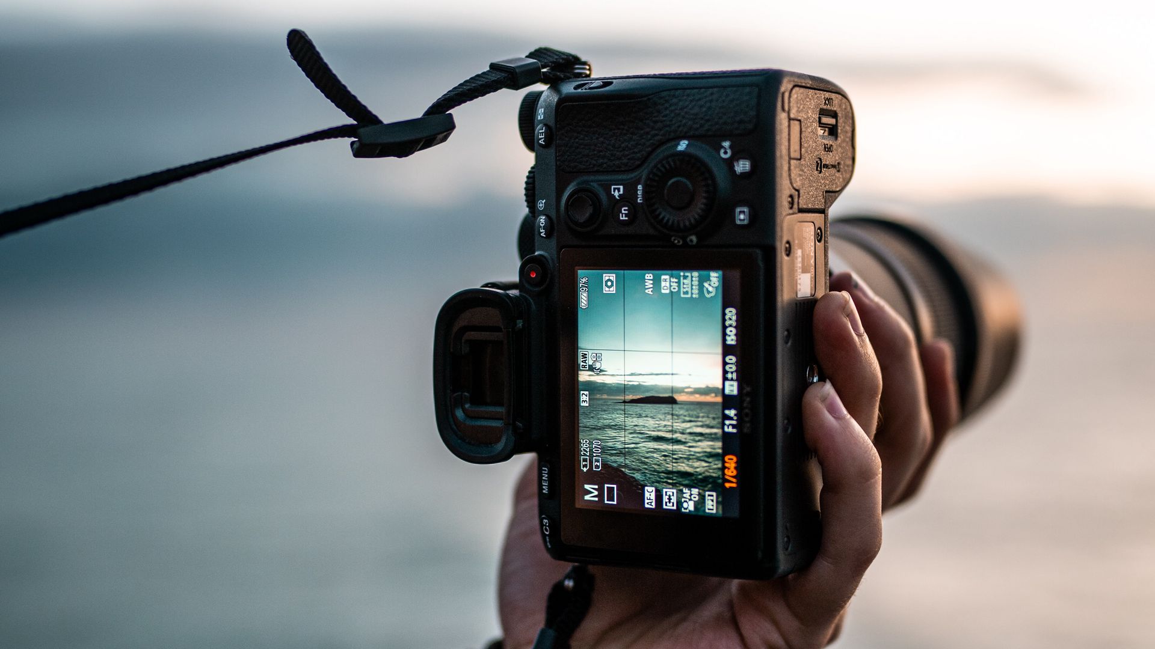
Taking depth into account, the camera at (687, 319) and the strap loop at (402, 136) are 8.1 centimeters apart.
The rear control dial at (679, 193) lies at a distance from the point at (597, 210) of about 2.2 centimeters.
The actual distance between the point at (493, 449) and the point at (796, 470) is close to 7.5 centimeters.
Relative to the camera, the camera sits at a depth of 39.9 centimeters.
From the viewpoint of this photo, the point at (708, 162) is 39.6 centimeters away.
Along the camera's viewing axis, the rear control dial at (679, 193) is 39.9 centimeters out.
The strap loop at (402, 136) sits 40.3 centimeters from the camera.
